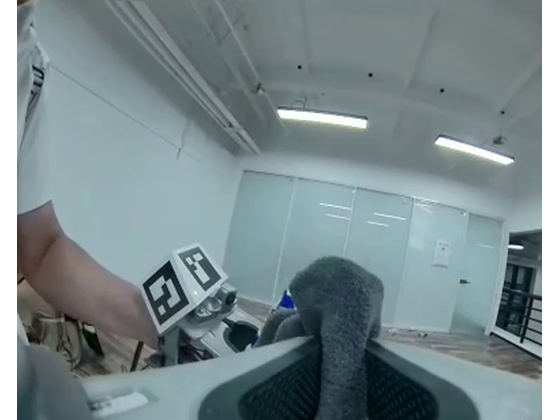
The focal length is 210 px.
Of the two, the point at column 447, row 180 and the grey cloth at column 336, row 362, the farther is the point at column 447, row 180.
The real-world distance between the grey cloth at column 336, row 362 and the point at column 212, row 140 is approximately 3.89 meters.
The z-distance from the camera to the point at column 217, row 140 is 3.70 meters.
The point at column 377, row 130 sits 3.46 meters from the camera.
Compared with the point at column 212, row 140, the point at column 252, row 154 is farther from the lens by 0.58 meters.
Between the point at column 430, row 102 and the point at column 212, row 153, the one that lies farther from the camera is the point at column 212, row 153.
